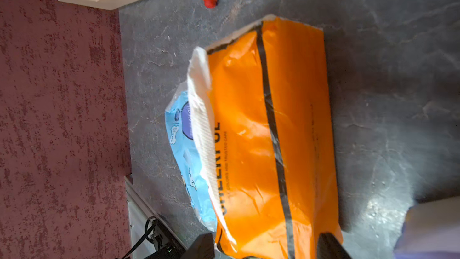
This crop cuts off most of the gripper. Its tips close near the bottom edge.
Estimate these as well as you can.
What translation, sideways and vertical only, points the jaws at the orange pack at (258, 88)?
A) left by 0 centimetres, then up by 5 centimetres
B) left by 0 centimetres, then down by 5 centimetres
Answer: A) left by 0 centimetres, then up by 5 centimetres
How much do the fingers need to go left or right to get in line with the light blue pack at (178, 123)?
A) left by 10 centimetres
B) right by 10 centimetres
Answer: A) left by 10 centimetres
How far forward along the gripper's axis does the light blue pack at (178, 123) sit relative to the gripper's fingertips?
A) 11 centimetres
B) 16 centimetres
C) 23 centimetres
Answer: B) 16 centimetres
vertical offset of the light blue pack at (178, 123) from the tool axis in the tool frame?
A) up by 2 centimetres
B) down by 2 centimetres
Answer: B) down by 2 centimetres
